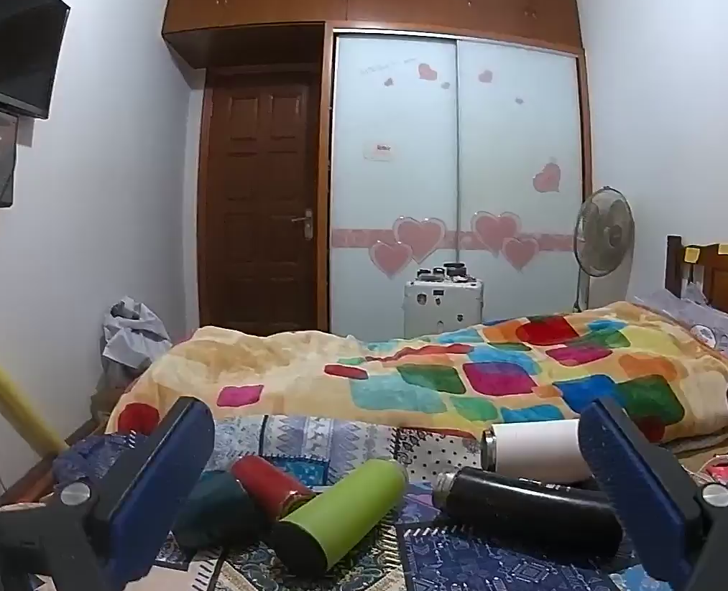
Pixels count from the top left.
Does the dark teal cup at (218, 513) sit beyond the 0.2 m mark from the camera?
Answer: Yes
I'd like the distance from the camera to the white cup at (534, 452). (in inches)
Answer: 18.3
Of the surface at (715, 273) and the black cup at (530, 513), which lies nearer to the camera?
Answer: black cup at (530, 513)
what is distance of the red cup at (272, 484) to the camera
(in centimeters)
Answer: 43.5
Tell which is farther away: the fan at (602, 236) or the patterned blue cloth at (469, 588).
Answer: fan
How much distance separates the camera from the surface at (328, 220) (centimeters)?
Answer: 231.2
